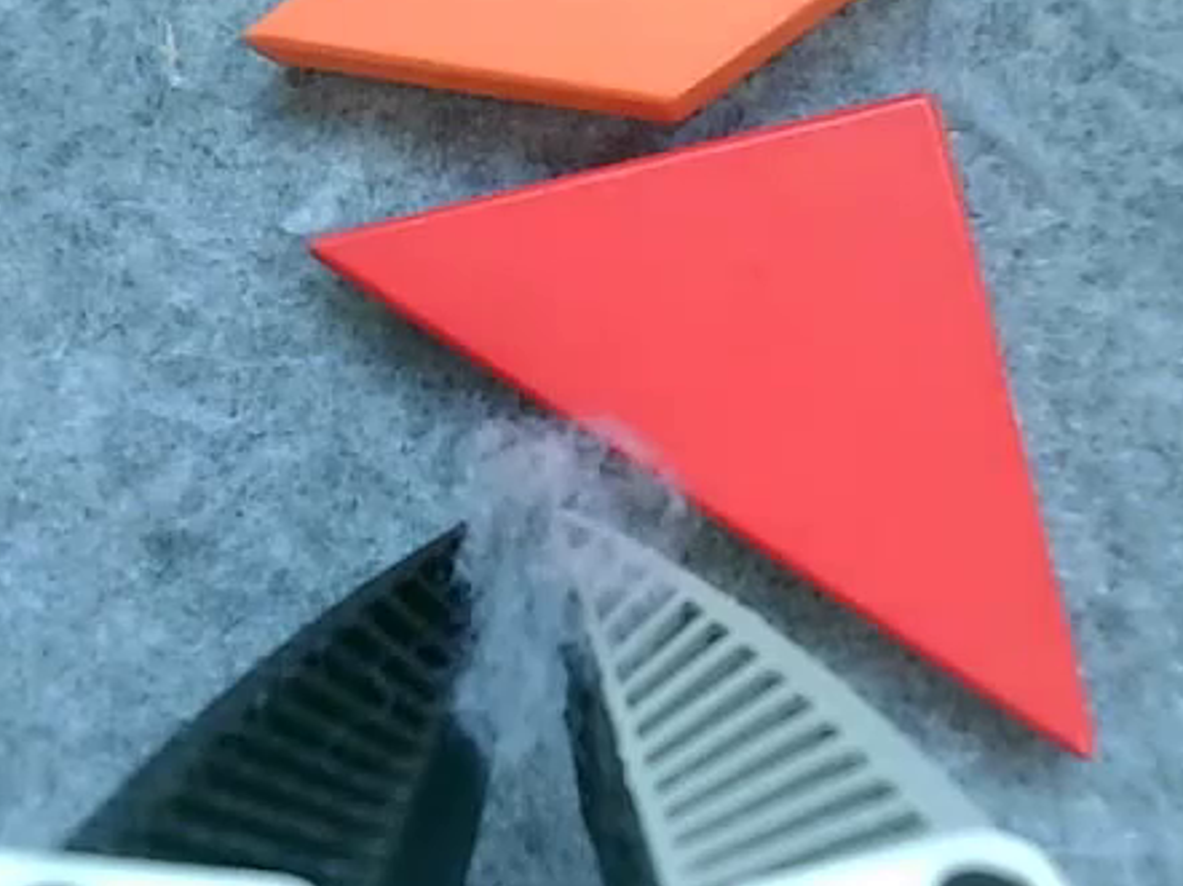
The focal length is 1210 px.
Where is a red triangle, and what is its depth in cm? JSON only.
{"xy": [756, 306], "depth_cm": 12.2}
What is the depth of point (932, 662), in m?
0.119
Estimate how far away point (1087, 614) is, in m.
0.124
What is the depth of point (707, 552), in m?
0.129
